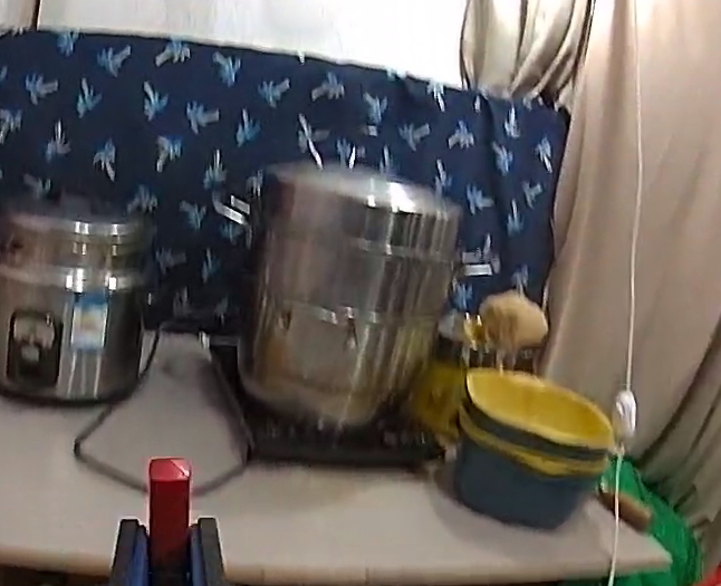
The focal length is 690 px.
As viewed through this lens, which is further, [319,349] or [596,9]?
[596,9]

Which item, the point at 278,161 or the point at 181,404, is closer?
the point at 181,404

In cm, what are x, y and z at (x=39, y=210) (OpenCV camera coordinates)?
(-41.0, -11.5, 82.0)

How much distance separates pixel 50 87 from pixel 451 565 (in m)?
0.902

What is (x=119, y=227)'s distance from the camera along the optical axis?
85.0 centimetres

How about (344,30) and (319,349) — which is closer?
(319,349)

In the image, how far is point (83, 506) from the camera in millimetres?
656

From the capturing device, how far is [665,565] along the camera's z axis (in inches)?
34.06

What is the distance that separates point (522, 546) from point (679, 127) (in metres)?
0.789

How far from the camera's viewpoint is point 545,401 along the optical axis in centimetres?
98.4

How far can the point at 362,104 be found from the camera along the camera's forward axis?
1.154 meters

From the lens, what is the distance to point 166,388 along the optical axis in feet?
3.268

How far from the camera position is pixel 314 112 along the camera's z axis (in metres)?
1.131

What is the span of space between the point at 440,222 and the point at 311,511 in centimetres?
38.3

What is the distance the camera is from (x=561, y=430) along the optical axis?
95.0 cm

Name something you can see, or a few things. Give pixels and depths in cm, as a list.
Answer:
- rice cooker [60,332]: 80.6 cm
- steel steamer pot [345,295]: 83.1 cm
- counter [345,528]: 76.0 cm

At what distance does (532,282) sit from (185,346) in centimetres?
63.6

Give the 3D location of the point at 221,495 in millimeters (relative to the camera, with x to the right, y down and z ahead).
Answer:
(-155, 233, 756)
